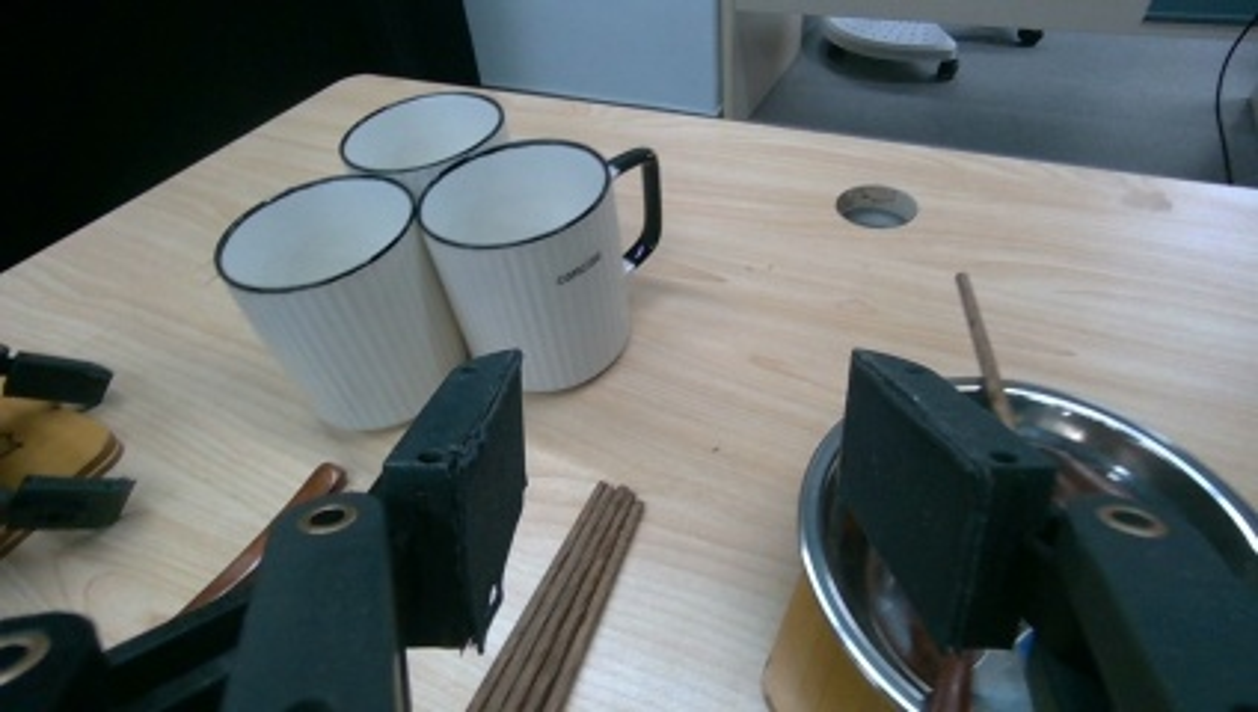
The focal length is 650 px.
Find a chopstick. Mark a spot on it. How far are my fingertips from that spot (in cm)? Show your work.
Where the fingertips would meet: at (677, 393), depth: about 11.2 cm
Chopstick: at (529, 677), depth: about 22.7 cm
Forward = object depth - fingertip depth = 22.7 - 11.2 = 11.5 cm
Right of the fingertips: about -4.3 cm
Down from the fingertips: about 10.7 cm
Distance = sqrt(forward^2 + right^2 + down^2) = sqrt(11.5^2 + (-4.3)^2 + 10.7^2) = 16.3 cm
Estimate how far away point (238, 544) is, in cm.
28.2
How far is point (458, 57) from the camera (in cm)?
158.1
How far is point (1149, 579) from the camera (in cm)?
5.5
